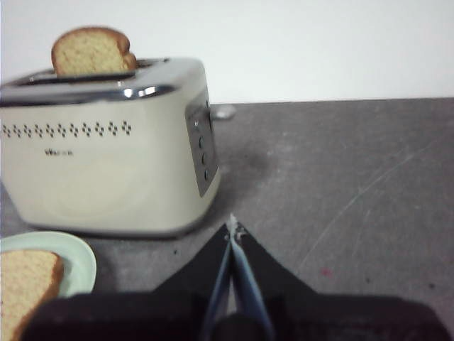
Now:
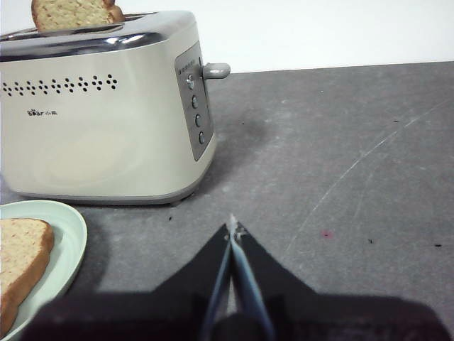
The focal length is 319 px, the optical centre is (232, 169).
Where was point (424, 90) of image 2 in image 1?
[420, 126]
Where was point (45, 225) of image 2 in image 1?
[55, 257]
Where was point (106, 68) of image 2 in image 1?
[122, 116]
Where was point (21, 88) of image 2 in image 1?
[41, 130]
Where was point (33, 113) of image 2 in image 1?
[50, 152]
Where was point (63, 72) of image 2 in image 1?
[81, 118]
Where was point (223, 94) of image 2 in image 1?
[227, 125]
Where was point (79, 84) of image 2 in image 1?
[96, 129]
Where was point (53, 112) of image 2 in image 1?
[69, 152]
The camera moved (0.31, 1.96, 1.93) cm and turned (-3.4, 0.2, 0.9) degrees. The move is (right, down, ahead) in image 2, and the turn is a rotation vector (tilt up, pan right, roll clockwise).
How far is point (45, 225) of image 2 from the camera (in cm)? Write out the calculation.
Same point in image 1: (55, 257)
Lens distortion: small
With the camera's turn undone = (55, 257) rotated by (3.4, -0.2, -0.9) degrees = (57, 240)
Disparity in y = 240 − 225 = 15 px
Pixels from centre = 240 − 169 = 71 px
Depth = (focal length × move down − pixels from centre × move ahead) ÷ disparity = (319 × 1.96 − 71 × 1.93) ÷ 15 = (625.24 − 137.03) ÷ 15 = 488.21 ÷ 15 = 32.5 cm
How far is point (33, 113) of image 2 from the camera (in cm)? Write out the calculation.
Same point in image 1: (50, 152)
Lens distortion: small
With the camera's turn undone = (50, 152) rotated by (3.4, -0.2, -0.9) degrees = (47, 136)
Disparity in y = 136 − 113 = 23 px
Pixels from centre = 136 − 169 = -33 px
Depth = (focal length × move down − pixels from centre × move ahead) ÷ disparity = (319 × 1.96 − (-33) × 1.93) ÷ 23 = (625.24 − (-63.69)) ÷ 23 = 688.93 ÷ 23 = 30.0 cm
